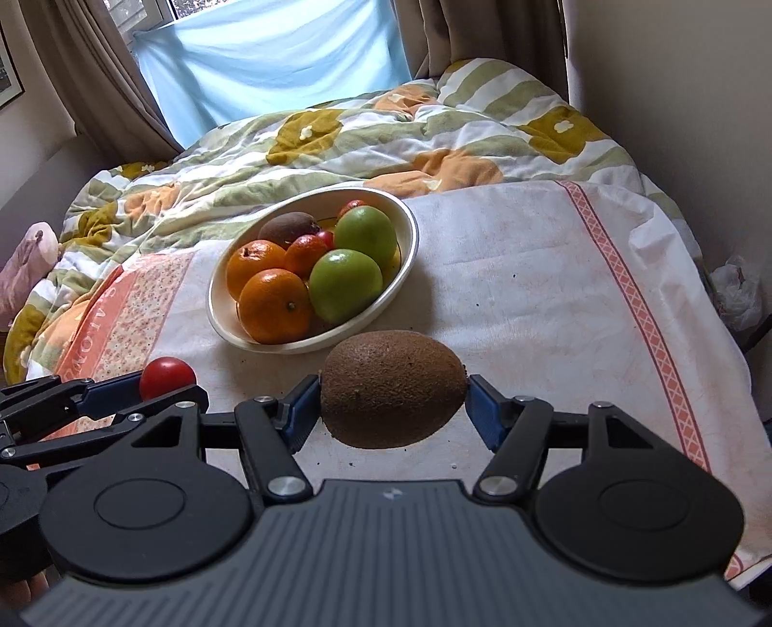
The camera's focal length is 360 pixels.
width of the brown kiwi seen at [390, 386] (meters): 0.052
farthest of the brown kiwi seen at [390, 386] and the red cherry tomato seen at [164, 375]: red cherry tomato
